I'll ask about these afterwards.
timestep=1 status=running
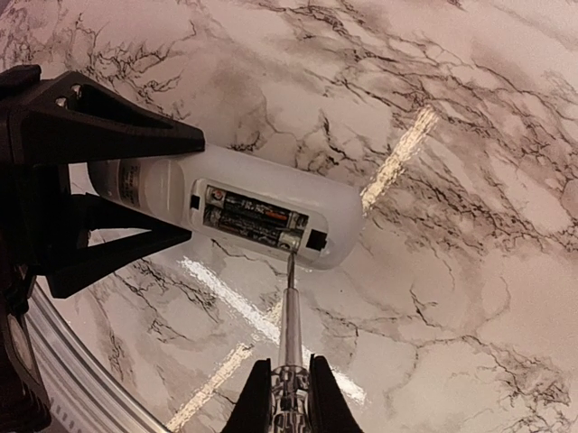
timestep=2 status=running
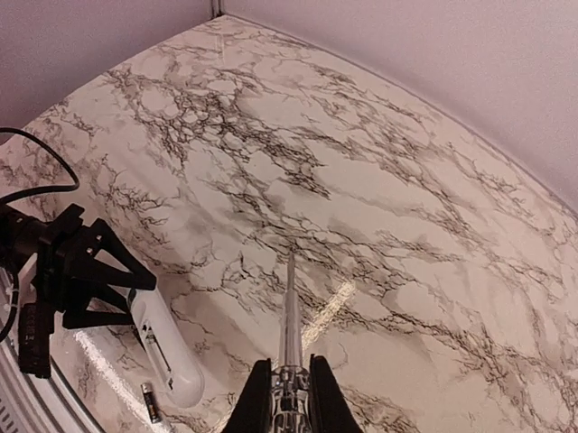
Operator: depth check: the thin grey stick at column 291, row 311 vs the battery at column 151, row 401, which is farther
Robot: Between the thin grey stick at column 291, row 311 and the battery at column 151, row 401, the greater distance from the camera belongs to the battery.
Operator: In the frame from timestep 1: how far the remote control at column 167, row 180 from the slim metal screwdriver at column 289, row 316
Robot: The Euclidean distance from the remote control at column 167, row 180 to the slim metal screwdriver at column 289, row 316 measures 7.7 cm.
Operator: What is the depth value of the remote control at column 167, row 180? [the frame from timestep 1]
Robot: The camera's distance to the remote control at column 167, row 180 comes out to 13.1 cm.
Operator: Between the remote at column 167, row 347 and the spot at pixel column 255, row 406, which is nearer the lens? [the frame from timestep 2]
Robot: Of the spot at pixel column 255, row 406 and the remote at column 167, row 347, the one in front from the camera's view is the spot at pixel column 255, row 406.
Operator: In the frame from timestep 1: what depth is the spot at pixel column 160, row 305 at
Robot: Seen from the camera, the spot at pixel column 160, row 305 lies at a depth of 19.5 cm.
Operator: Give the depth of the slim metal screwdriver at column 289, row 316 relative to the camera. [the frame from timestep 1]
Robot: The slim metal screwdriver at column 289, row 316 is at a depth of 10.8 cm.
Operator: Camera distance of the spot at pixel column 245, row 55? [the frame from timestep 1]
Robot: The distance from the camera to the spot at pixel column 245, row 55 is 18.6 cm.
